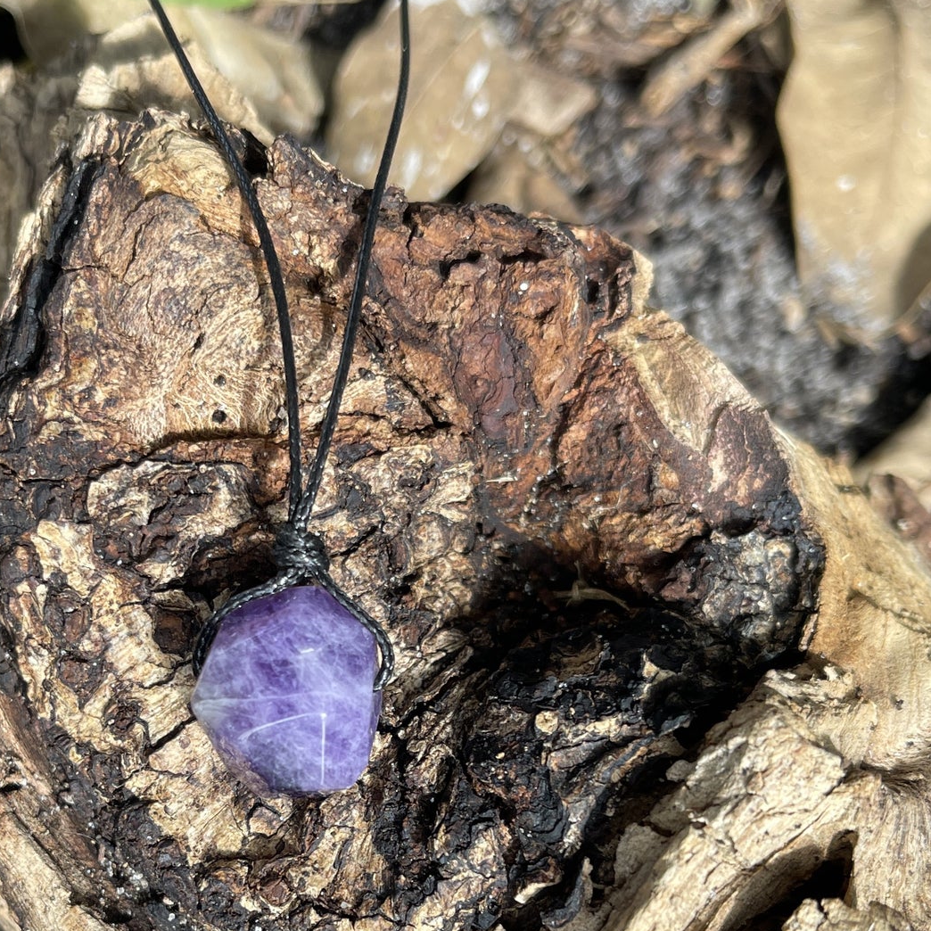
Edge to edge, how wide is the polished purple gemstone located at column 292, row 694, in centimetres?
About 2.1 cm.

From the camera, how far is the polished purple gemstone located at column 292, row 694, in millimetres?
About 184 mm.

